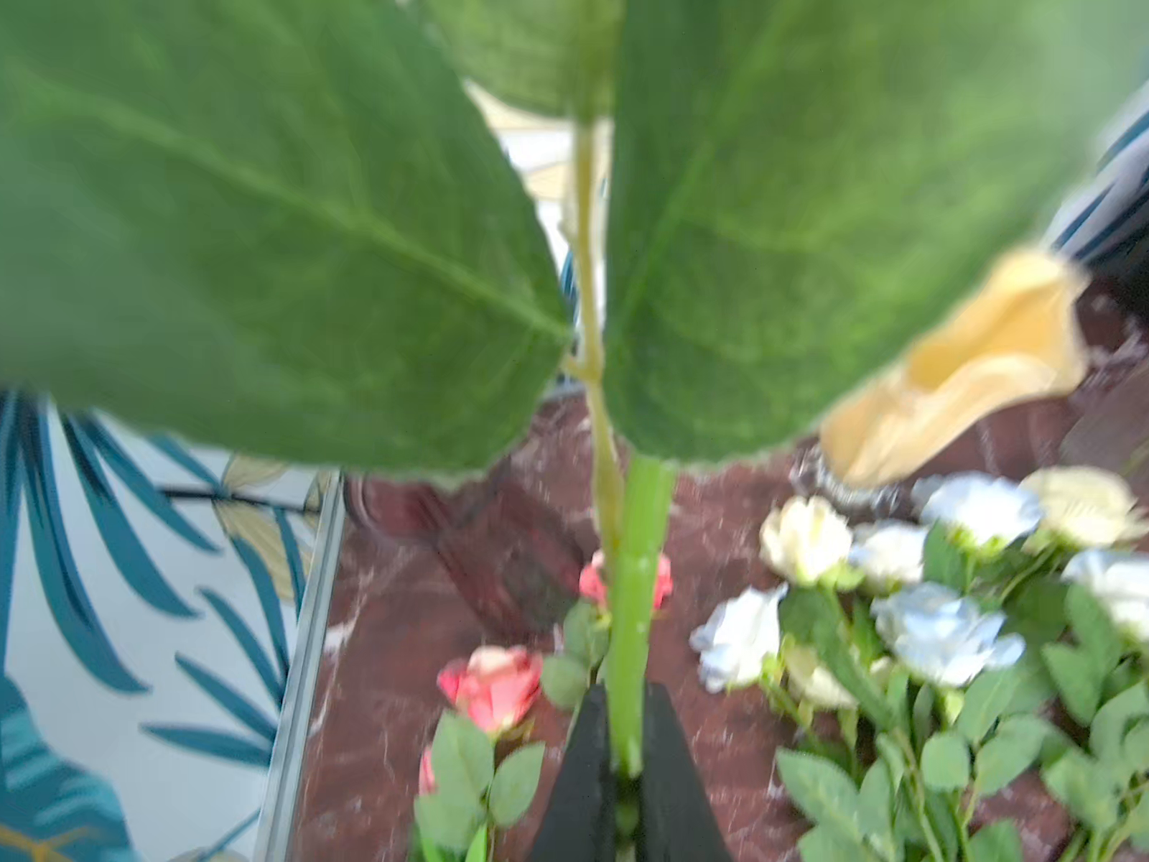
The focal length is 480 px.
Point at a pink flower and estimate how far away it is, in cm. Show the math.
Position in the image: (488, 684)
Endpoints: (469, 658), (529, 707)
Size in the image = √((529 - 469)² + (707 - 658)²) = 77 px
Physical size ≈ 5.9 cm
Distance from the camera = focal length · physical size / size in the image = 480 · 5.9 / 77 = 36.8 cm
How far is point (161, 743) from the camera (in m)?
0.357
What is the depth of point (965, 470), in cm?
45.7
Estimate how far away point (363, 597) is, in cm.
46.7
